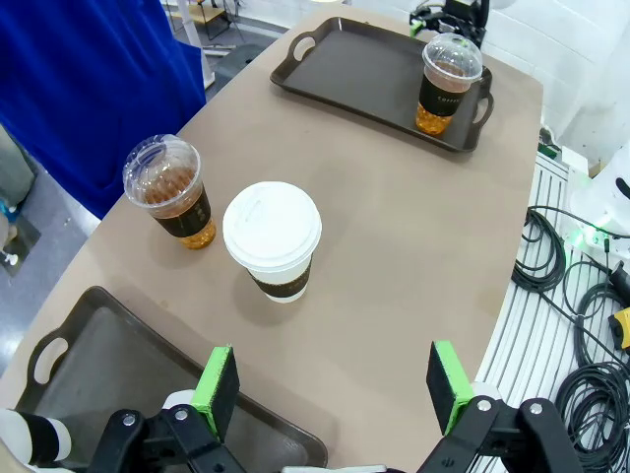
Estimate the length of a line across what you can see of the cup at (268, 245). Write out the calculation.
True size ≈ 8.4 cm
Edges: (244, 267), (314, 205)
Apparent size = √((314 - 244)² + (267 - 205)²) = 94 px
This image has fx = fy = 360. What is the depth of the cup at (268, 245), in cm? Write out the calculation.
Distance from the camera = focal length · true size / apparent size = 360 · 8.4 / 94 = 32.2 cm
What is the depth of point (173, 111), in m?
0.64
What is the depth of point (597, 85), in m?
1.00
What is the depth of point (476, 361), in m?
0.41
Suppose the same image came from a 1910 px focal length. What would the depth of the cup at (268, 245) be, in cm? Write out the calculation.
Distance from the camera = focal length · true size / apparent size = 1910 · 8.4 / 94 = 170.7 cm
